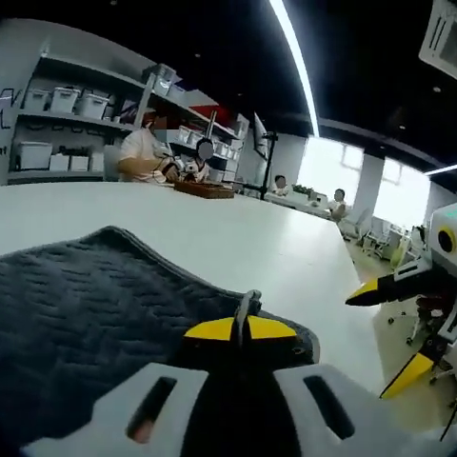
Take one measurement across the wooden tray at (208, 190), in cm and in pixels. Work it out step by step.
True size ≈ 38.4 cm
Edges: (174, 188), (234, 193)
Size in the image = √((234 - 174)² + (193 - 188)²) = 60 px
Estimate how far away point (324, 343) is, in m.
0.186
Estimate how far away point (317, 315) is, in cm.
24.0
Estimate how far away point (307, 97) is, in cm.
288.0
